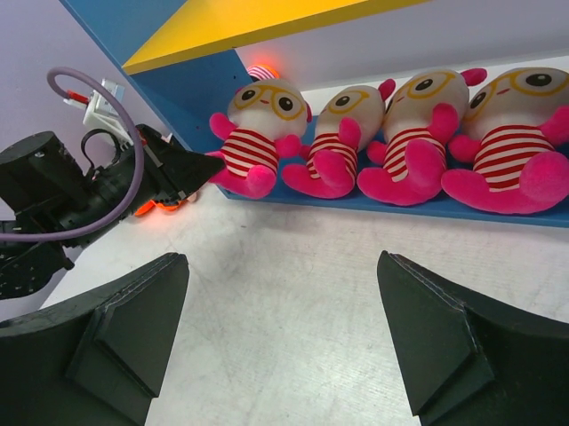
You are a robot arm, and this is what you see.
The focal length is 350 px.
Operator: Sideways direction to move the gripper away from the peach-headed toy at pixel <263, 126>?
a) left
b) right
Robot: b)
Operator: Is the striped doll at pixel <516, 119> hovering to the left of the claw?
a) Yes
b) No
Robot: b)
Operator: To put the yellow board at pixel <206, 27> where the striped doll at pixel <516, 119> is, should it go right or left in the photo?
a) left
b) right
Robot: b)
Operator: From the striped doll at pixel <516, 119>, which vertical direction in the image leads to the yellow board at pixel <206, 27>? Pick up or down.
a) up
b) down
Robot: a)
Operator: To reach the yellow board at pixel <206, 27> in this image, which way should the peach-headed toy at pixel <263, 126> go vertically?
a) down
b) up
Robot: b)
